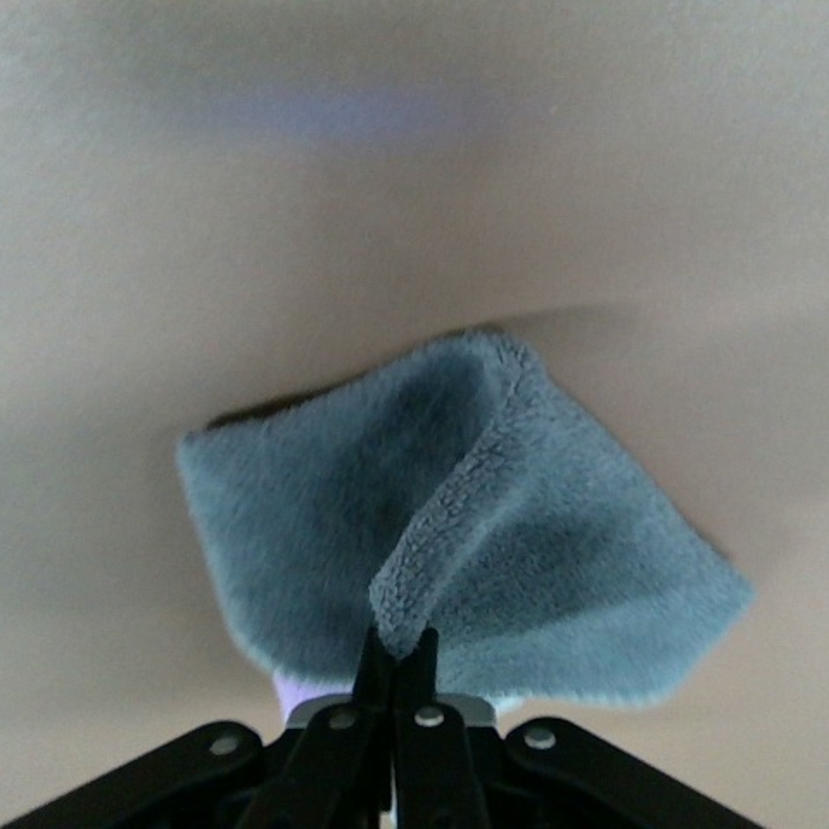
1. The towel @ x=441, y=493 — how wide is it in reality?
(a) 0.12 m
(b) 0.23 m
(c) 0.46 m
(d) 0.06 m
(a)
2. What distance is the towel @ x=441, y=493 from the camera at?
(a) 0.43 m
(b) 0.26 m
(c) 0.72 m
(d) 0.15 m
(d)
